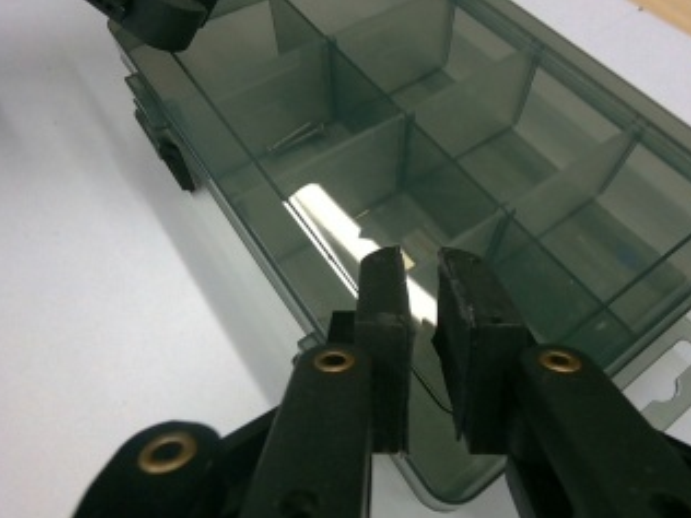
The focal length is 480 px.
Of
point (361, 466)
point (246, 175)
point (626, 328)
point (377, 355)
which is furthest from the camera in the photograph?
point (246, 175)

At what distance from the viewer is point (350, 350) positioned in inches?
2.78

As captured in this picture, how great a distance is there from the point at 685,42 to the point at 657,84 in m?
0.041

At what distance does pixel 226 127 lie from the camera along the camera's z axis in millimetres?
180

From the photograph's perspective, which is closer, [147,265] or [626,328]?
[626,328]

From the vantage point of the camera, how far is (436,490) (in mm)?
99

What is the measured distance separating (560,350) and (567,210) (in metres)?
0.123

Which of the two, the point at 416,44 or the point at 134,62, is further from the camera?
the point at 416,44

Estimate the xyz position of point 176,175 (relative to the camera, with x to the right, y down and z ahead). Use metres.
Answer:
(-0.064, -0.032, 0.186)

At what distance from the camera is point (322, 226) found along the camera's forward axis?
176 millimetres

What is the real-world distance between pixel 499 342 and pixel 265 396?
0.101 meters

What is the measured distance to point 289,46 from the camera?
21.4 centimetres

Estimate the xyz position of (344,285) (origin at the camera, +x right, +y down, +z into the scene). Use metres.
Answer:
(0.000, 0.009, 0.169)

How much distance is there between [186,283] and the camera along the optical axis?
6.92 inches

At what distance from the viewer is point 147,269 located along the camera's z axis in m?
0.180

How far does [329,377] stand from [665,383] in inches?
5.42

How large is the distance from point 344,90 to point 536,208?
8.9 centimetres

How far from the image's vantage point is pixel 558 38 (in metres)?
0.174

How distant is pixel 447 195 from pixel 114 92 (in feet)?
0.548

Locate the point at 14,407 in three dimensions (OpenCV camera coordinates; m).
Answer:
(-0.104, 0.047, 0.156)

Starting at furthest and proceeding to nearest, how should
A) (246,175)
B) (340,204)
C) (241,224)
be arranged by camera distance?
1. (246,175)
2. (340,204)
3. (241,224)

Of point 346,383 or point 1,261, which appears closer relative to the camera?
point 346,383

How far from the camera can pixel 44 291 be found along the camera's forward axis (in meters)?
0.177
